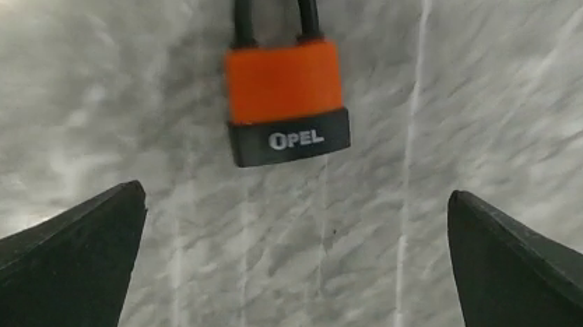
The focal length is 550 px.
the orange padlock at (285,83) separation from fingertips: 65 millimetres
